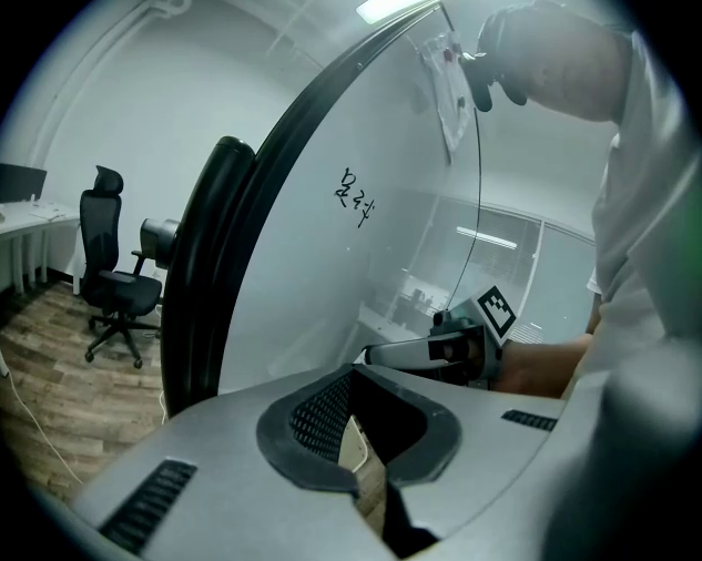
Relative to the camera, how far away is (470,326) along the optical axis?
15.5 cm

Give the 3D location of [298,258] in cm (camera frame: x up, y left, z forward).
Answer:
(1.5, 3.6, 11.2)

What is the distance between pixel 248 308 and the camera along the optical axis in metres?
0.098

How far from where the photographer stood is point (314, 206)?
0.345 ft

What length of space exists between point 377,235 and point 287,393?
15.4cm

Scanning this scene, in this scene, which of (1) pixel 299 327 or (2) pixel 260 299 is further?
(1) pixel 299 327

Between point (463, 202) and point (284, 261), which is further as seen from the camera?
point (463, 202)

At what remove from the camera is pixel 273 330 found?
11.8cm

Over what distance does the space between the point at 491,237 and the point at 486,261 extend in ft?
0.862

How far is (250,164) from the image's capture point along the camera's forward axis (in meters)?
0.063

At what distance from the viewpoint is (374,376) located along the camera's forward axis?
0.294 feet

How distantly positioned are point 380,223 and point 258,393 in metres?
0.167

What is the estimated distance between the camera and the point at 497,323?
147 mm

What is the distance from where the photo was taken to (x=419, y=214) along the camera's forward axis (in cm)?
22.4

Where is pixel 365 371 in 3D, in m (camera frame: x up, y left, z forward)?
(-0.057, -0.009, 0.096)

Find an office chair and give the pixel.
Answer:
(114, 288)

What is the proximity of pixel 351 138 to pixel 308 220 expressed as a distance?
0.070m
